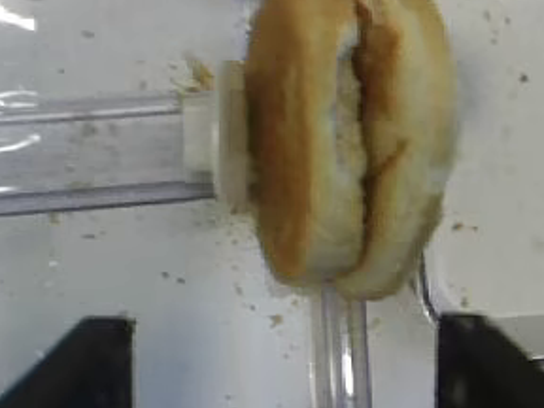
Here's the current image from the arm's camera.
The spot at pixel <53, 218> has a depth from the camera of 296 millimeters.
Taking depth into account, the spot at pixel <53, 218> and the spot at pixel <384, 403> are 124 millimeters apart.
Ranking the spot at pixel <106, 363> and the spot at pixel <76, 322> by depth, the farther comes out as the spot at pixel <76, 322>.
